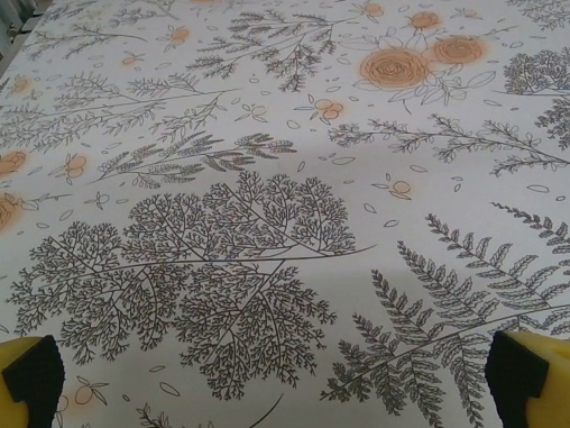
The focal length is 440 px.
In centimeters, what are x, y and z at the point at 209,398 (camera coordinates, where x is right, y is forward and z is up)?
(-2.8, 15.9, -6.6)

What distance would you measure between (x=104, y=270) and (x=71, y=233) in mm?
32

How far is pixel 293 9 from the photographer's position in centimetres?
31.6

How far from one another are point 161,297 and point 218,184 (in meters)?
0.06

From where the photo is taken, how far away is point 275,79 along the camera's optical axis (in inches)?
10.53

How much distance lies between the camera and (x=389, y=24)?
0.29 m

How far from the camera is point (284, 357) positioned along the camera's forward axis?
165mm

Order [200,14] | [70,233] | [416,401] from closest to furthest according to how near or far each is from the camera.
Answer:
[416,401] < [70,233] < [200,14]

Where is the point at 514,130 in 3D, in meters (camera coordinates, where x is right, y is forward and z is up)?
(0.114, 0.221, 0.042)

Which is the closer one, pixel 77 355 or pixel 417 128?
pixel 77 355

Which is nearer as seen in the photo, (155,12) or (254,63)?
(254,63)

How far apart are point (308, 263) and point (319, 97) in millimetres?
110

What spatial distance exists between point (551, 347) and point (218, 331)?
0.392 ft

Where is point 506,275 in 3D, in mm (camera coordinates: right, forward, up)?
(86, 175, -24)

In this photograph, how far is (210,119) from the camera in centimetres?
25.1

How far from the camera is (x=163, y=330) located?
0.18 metres

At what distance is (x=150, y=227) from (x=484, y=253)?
0.15 meters

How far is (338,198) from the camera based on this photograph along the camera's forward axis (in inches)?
8.14

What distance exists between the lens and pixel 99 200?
222 mm

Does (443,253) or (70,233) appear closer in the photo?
(443,253)

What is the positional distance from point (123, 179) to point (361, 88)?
0.471 feet

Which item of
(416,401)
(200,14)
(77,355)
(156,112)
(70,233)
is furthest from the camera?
(200,14)

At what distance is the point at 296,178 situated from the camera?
8.53 inches
